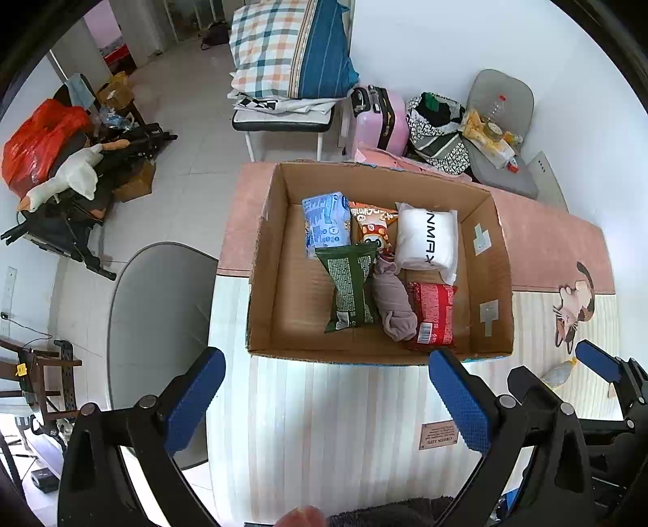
Prompt: In terms of actual size, which is smaller: the box located at (140, 178) or the blue packet?
Response: The blue packet.

Prompt: The green pack is fixed in place. Closer to the camera or farther from it: which way does the box located at (140, 178) have to go to reach it?
Response: Closer.

Prompt: Toward the blue packet: must the box located at (140, 178) shift left or right in the frame?
Response: Right.

Prompt: In the frame, which way do you look from the box located at (140, 178) to find the green pack: down or up?
Response: Down.

Prompt: Which horizontal direction in the frame leads the green pack to the box located at (140, 178)?
Response: Left.

